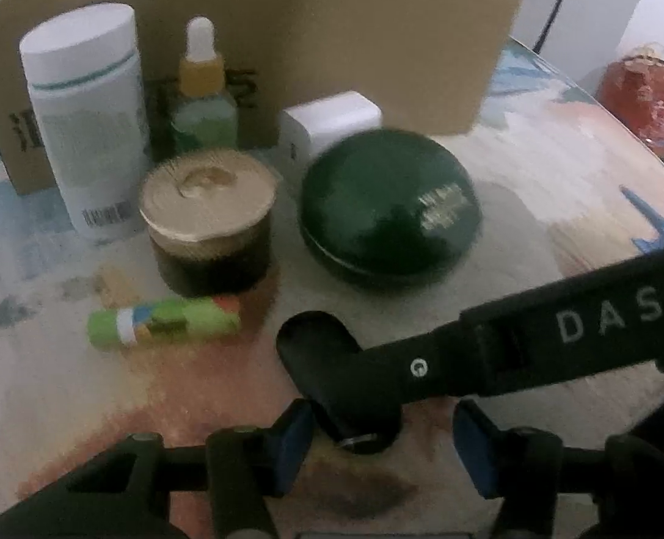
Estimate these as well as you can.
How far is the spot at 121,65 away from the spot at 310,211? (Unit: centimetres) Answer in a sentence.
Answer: The real-world distance between the spot at 121,65 and the spot at 310,211 is approximately 10.4 cm.
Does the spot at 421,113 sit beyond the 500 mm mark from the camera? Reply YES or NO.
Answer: NO
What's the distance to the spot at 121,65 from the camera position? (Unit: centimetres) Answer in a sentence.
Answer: Seen from the camera, the spot at 121,65 lies at a depth of 15.0 cm.
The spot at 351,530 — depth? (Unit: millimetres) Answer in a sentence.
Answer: The spot at 351,530 sits 145 mm from the camera.
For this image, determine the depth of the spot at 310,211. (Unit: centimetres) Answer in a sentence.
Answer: Relative to the camera, the spot at 310,211 sits at a depth of 19.8 cm.
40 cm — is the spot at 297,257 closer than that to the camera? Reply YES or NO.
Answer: YES
